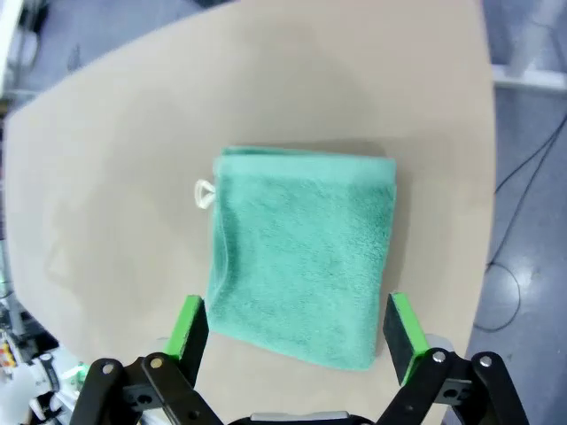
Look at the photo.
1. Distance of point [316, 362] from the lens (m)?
The picture puts point [316, 362] at a depth of 0.272 metres.
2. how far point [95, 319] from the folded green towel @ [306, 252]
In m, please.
In the real scene, point [95, 319] and the folded green towel @ [306, 252] are separated by 0.456 metres, point to point.
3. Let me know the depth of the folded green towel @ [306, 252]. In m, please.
The estimated depth of the folded green towel @ [306, 252] from the camera is 0.274 metres.
